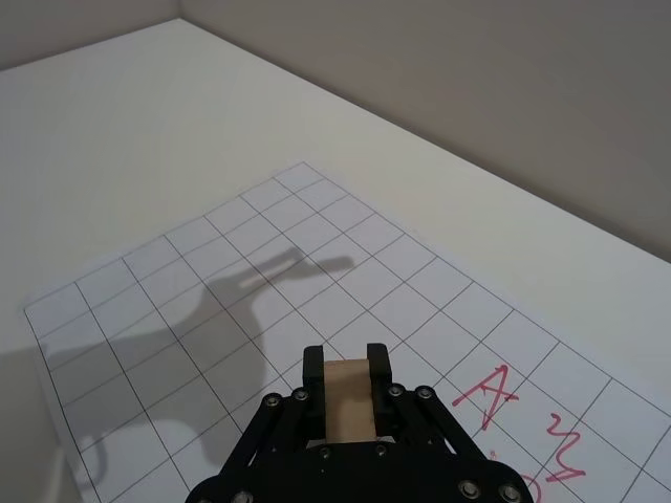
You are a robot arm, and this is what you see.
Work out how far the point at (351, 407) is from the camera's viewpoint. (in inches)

5.8

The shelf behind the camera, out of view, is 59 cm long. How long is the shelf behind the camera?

The shelf is 59 cm long.

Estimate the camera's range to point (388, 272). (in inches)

10.1

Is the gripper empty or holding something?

The gripper is holding something between its jaws.

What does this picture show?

A black robot gripper holds a tan block above a white surface with a gridded sheet that has red handwritten marks and a shadow on it.

